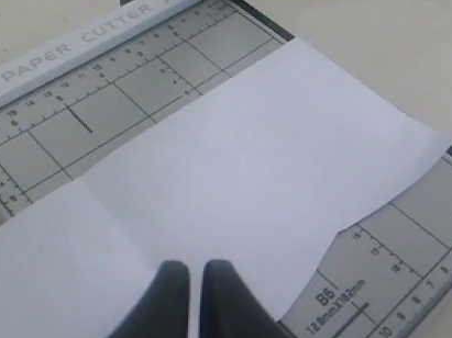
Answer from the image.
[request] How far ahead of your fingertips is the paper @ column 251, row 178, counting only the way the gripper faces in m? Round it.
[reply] 0.12
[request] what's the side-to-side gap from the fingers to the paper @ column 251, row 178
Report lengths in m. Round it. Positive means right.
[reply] +0.03
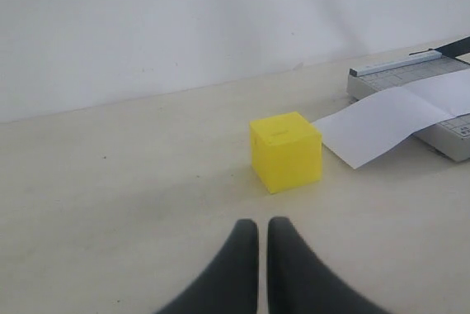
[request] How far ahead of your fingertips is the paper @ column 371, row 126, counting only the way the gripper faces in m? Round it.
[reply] 0.36
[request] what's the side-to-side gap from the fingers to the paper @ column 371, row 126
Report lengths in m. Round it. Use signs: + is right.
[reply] +0.14
